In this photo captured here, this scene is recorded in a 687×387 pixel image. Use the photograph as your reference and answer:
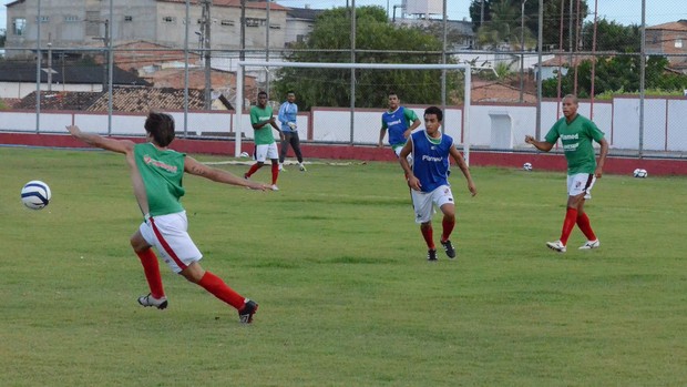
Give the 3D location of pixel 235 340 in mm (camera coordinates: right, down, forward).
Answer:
(-801, 1092, 9398)

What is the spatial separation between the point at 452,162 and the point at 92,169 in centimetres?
924

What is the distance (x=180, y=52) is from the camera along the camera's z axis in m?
43.6

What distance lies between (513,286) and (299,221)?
264 inches

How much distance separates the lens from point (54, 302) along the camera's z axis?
1108 cm

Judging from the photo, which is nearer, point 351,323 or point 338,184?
point 351,323

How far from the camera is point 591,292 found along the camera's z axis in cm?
1205

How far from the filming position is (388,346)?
30.3 feet

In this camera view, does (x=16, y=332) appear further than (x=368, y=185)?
No

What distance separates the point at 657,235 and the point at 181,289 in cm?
788

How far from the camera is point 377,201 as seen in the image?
890 inches

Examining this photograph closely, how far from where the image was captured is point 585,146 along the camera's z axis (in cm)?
1577

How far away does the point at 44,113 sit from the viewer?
2079 inches

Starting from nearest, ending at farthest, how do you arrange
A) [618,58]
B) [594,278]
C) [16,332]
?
[16,332], [594,278], [618,58]

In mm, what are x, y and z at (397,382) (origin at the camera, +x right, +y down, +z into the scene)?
(340, 1193, 8031)

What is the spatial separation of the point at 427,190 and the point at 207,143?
968 inches

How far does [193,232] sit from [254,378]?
354 inches

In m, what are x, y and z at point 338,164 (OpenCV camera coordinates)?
(-0.13, -0.78, 34.16)

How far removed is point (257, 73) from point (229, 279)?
122ft

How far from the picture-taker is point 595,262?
14.4 m

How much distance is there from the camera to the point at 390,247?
51.3ft

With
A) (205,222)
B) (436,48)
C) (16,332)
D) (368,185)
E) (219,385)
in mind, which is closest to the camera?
(219,385)

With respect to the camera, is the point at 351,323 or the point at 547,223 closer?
the point at 351,323
